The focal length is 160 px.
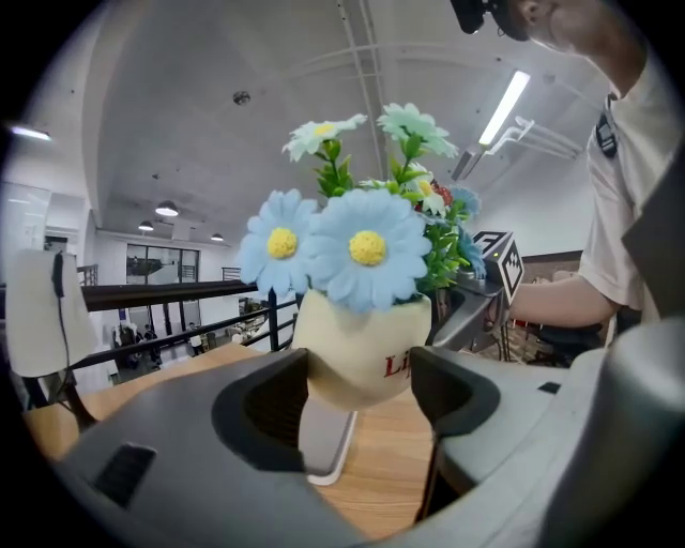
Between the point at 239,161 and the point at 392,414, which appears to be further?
the point at 239,161

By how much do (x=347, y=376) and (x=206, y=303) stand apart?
7.212 meters

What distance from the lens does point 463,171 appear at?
208.1 centimetres

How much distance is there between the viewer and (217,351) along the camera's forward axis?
51.0 cm

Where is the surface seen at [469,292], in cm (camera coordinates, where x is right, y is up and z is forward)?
(12.2, -2.3, 14.5)

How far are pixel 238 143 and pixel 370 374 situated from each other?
156.01 inches

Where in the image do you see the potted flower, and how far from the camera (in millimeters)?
(362, 362), 101 millimeters

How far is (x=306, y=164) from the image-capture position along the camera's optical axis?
320.0 cm

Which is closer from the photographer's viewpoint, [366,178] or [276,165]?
[276,165]

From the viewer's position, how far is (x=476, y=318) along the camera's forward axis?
0.389 feet

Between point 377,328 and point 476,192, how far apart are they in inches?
192.81

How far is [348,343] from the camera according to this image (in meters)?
0.100

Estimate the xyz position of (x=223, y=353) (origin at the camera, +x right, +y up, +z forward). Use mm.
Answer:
(-516, -335, 505)

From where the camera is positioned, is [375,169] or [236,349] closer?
[236,349]

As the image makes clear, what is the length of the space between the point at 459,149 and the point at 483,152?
2.783 feet

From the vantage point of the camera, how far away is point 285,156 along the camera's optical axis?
2876 mm

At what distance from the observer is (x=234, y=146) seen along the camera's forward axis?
2273 millimetres

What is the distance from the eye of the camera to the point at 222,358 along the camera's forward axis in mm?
476
